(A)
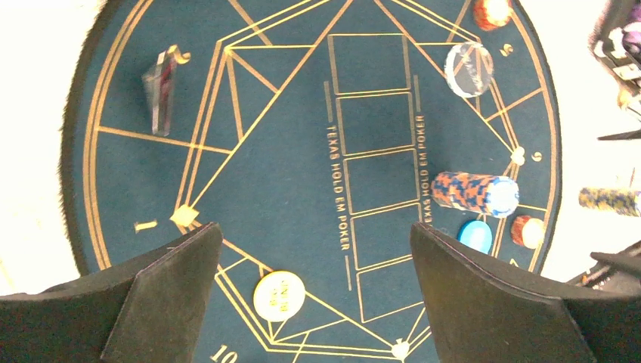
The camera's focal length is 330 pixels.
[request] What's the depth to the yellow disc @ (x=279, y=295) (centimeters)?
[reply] 32.3 cm
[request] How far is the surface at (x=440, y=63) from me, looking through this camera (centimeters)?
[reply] 37.3 cm
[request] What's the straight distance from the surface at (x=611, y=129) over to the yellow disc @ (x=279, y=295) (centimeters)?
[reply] 55.3 cm
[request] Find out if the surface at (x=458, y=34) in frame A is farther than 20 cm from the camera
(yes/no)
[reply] yes
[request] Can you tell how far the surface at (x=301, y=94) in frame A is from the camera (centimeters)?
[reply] 32.0 cm
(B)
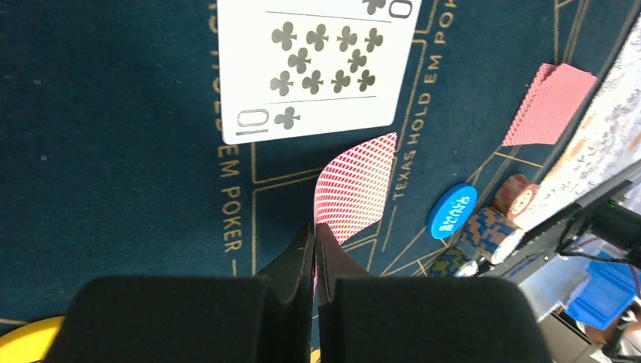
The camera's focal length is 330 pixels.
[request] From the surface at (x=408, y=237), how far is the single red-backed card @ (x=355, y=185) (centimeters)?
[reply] 9.2 cm
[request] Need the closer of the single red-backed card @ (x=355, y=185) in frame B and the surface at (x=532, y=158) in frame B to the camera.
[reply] the single red-backed card @ (x=355, y=185) in frame B
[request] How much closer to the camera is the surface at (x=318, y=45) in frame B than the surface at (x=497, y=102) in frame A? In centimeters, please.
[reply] 28.1 cm
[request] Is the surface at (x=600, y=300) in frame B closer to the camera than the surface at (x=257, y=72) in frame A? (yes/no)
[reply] no
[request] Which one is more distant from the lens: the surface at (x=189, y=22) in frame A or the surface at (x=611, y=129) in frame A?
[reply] the surface at (x=611, y=129) in frame A
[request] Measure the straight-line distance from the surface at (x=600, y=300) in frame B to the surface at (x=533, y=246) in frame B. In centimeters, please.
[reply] 66.4 cm
